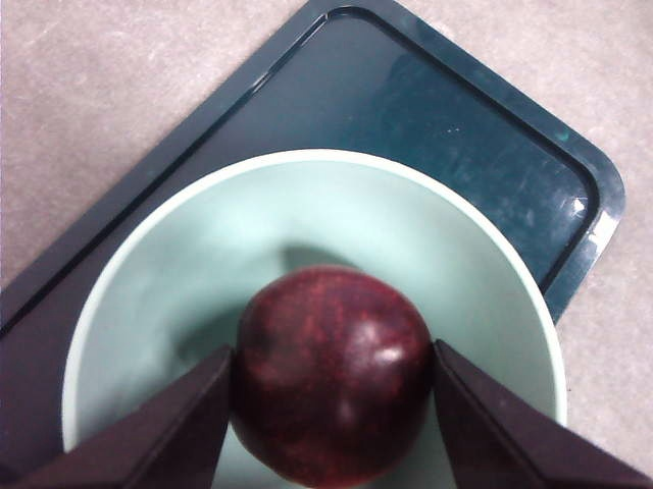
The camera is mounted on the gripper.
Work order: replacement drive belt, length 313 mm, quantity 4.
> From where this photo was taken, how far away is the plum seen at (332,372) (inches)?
4.2
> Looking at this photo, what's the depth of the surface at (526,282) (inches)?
4.9
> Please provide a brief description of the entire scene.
A round, dark reddish-purple object resembling a plum is held between two dark gripper fingers. Beneath it are a pale green bowl and a dark tray with rounded corners. The tray rests on a speckled, light brownish-grey surface.
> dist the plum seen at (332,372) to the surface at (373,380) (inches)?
0.4
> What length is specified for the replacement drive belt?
313 mm
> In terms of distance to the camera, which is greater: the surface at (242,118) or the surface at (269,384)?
surface at (242,118)
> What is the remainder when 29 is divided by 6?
5
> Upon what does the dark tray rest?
A speckled, light-coloured surface.
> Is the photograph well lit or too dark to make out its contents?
It is well lit.
